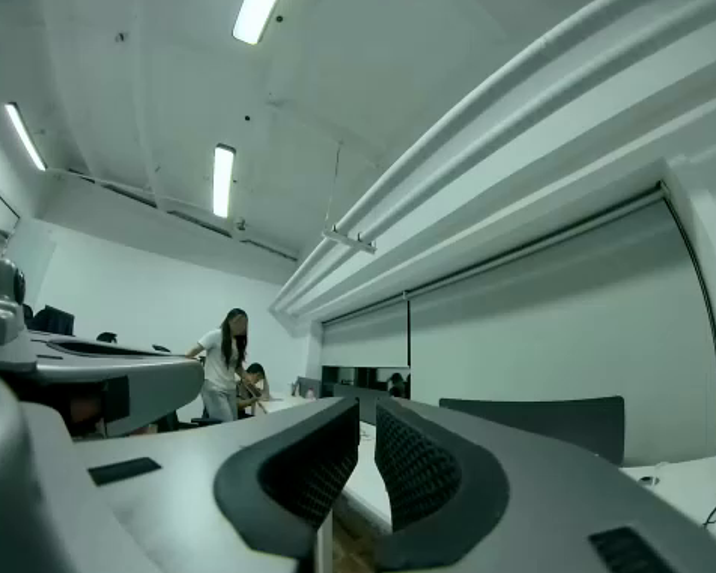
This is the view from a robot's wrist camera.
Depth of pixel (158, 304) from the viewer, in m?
about 2.92 m
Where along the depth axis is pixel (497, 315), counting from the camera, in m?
about 1.13 m
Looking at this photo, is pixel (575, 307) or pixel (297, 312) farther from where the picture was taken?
pixel (297, 312)
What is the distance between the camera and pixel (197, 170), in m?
about 2.57 m
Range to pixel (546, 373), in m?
about 0.82 m
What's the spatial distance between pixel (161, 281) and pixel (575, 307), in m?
about 4.71 m
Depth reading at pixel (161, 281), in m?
about 3.04 m
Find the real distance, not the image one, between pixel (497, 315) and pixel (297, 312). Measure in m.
about 3.06 m
